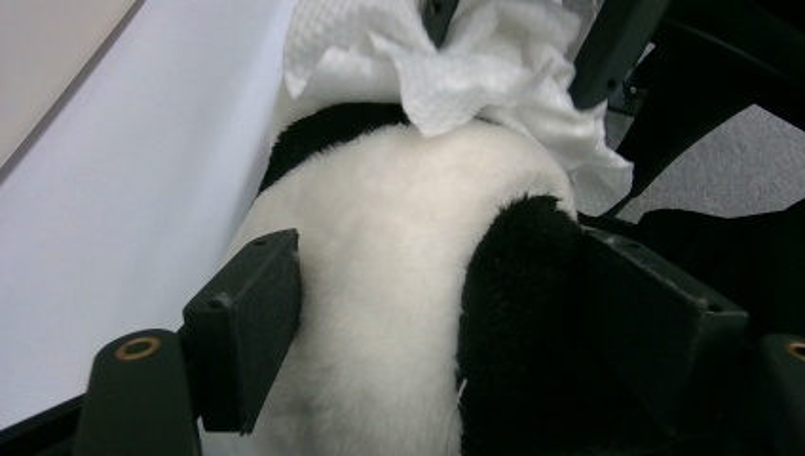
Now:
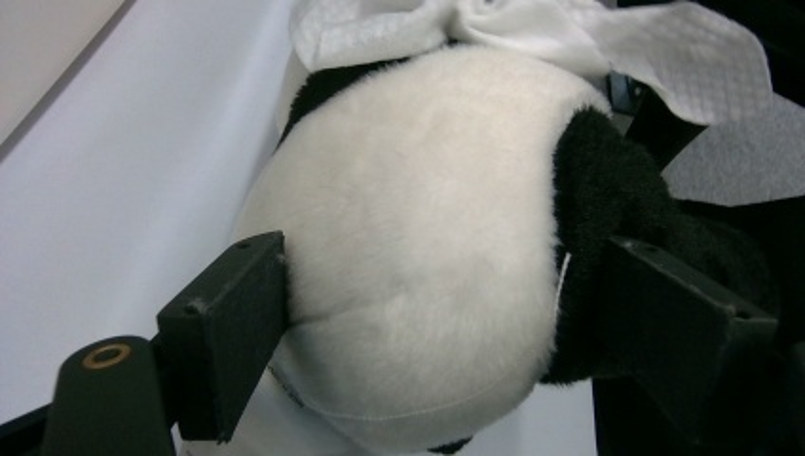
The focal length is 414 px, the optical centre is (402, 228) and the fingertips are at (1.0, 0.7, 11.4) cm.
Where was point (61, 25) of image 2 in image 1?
[66, 37]
